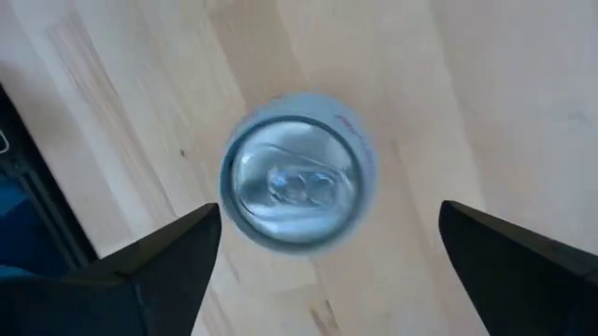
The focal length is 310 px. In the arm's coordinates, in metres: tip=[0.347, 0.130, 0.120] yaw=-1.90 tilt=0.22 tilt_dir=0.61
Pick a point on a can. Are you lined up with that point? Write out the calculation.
Can: pixel (300, 164)
Spot straight below the gripper: (328, 214)
Offset right in the picture: about -0.011 m
Offset up in the picture: about 0.019 m
Picture right, in the arm's axes = (cos(yaw), sin(yaw)) = (cos(-1.90), sin(-1.90)) = (-0.323, -0.946)
Picture up, in the arm's axes = (-sin(yaw), cos(yaw)) = (0.946, -0.323)
Move = offset right * picture right + offset up * picture up = -0.011 * (-0.323, -0.946) + 0.019 * (0.946, -0.323) = (0.022, 0.004) m
Target = tip + move = (0.347, 0.130) + (0.022, 0.004) = (0.369, 0.134) m
Distance to move = sqrt(0.022^2 + 0.004^2) = 0.022 m
Lined up (within 0.02 m)? 0.022 >= 0.02, so no
